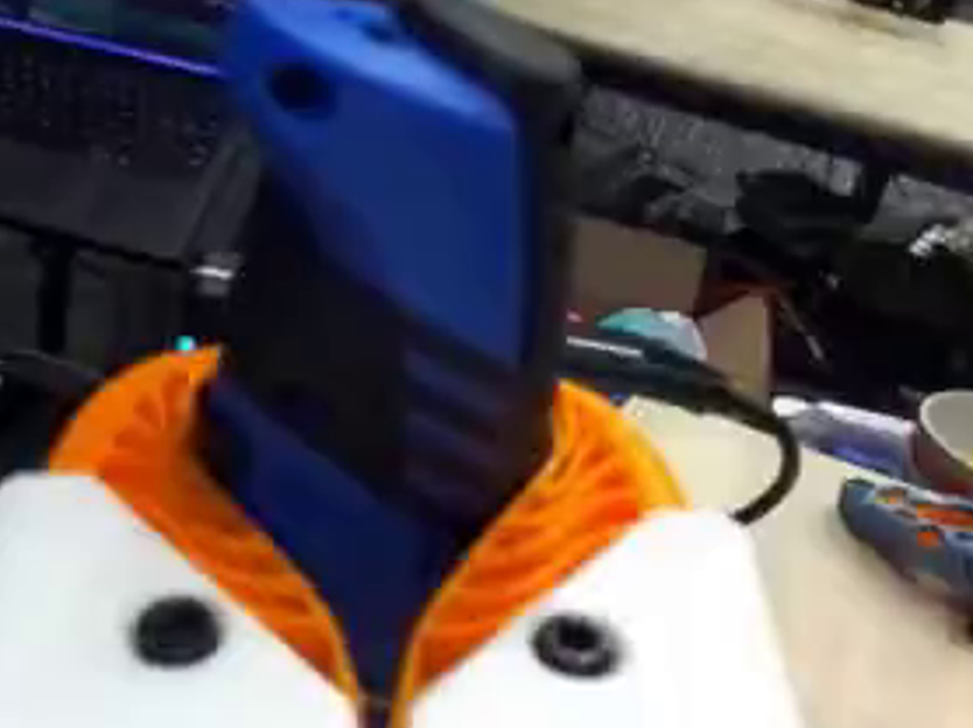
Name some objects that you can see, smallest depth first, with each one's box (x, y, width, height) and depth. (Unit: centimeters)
cardboard box: [700, 294, 74, 108]; 113.3 cm
cardboard box: [570, 217, 137, 105]; 120.8 cm

